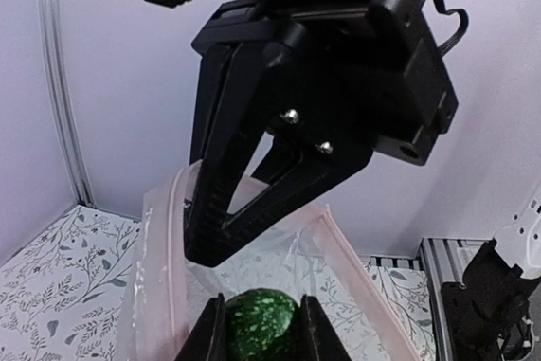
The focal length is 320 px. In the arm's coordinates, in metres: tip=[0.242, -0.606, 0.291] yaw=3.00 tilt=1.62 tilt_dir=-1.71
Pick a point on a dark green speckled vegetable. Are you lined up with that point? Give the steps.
Dark green speckled vegetable: at (260, 327)
Going straight down, the gripper lands at: (262, 310)
Gap right in the picture ≈ 0.000 m
Gap up in the picture ≈ -0.011 m
Picture right, in the arm's axes = (cos(yaw), sin(yaw)) = (cos(3.00), sin(3.00)) = (-0.990, 0.141)
Picture up, in the arm's axes = (-sin(yaw), cos(yaw)) = (-0.141, -0.990)
Move = gap right × picture right + gap up × picture up = 0.000 × (-0.990, 0.141) + (-0.011) × (-0.141, -0.990) = (0.002, 0.011) m
Goal = tip + move = (0.242, -0.606) + (0.002, 0.011) = (0.244, -0.595) m
Length of the move = √(0.002² + 0.011²) = 0.011 m
Lined up (within 0.02 m)? 0.011 < 0.02, so yes
